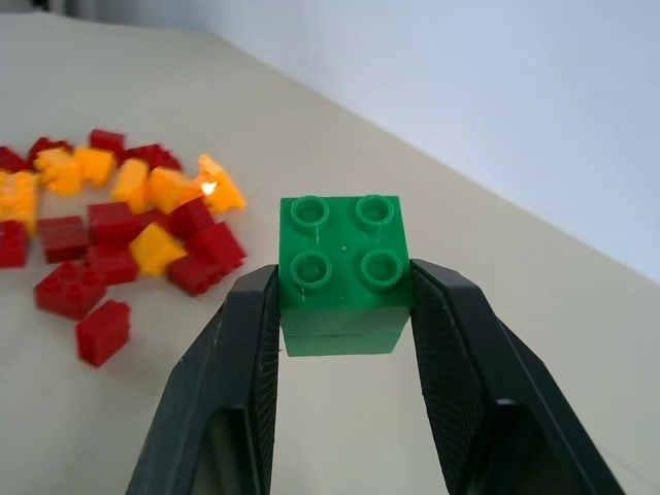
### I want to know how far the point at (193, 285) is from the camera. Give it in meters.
The point at (193, 285) sits about 0.279 meters away.

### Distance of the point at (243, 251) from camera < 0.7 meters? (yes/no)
yes

